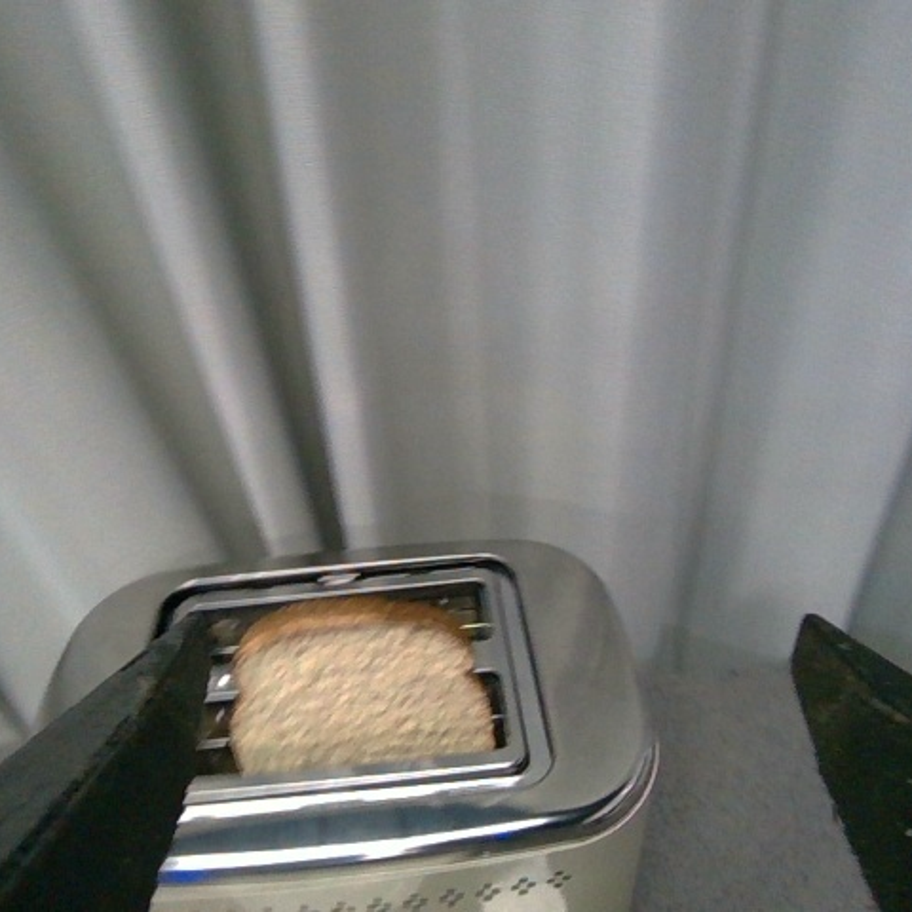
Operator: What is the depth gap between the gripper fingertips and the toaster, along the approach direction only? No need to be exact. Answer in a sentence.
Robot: The along-axis distance from the fingertips to the toaster works out to 6 in.
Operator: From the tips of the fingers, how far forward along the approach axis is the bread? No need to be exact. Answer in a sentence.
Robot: The gripper's remaining advance to be level with the bread is 6 in.
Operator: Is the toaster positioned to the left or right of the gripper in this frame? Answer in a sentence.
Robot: Relative to the end effector, the toaster falls on the right.
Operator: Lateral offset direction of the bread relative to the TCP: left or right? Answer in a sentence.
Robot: With respect to the fingers, the bread is located on the left.
